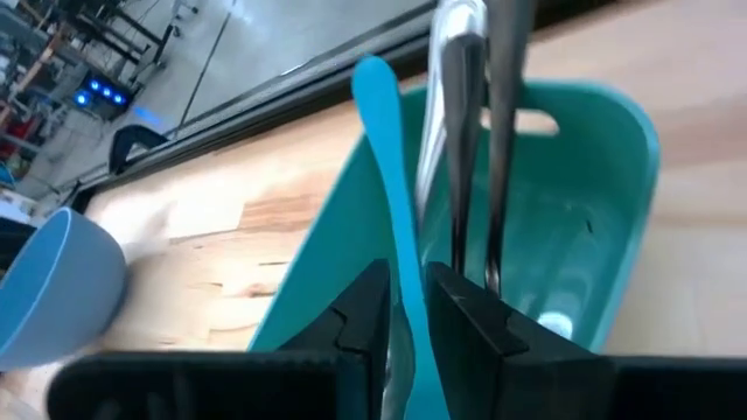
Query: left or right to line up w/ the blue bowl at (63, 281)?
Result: left
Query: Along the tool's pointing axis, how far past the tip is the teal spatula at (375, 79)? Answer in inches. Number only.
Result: 2.6
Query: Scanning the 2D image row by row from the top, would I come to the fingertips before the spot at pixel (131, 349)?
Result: Yes
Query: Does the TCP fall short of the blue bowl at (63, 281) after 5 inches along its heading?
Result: Yes
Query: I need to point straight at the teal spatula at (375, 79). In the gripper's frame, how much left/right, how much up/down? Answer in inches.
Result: 0.4 left, 2.0 up
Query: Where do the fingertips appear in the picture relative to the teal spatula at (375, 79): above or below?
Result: Below
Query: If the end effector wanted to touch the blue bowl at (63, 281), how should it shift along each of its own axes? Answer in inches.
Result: 10.3 left, 4.1 down, 6.7 forward
